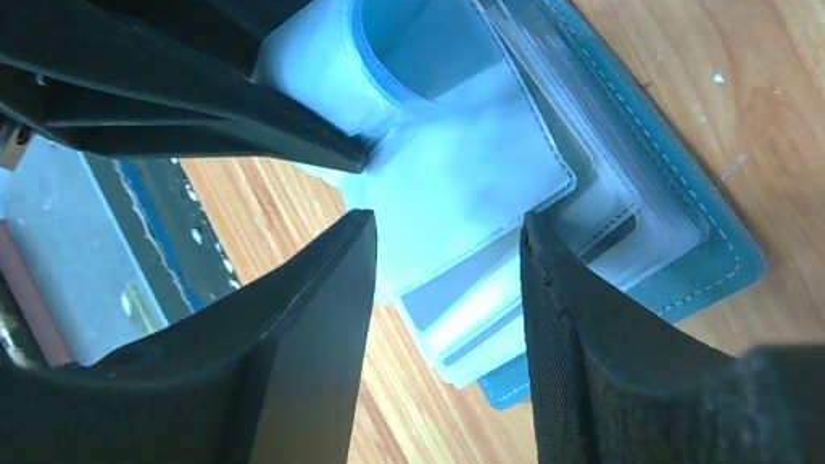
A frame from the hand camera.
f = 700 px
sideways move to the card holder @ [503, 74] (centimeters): right: 1.3
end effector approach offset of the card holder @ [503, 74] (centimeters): 2.5
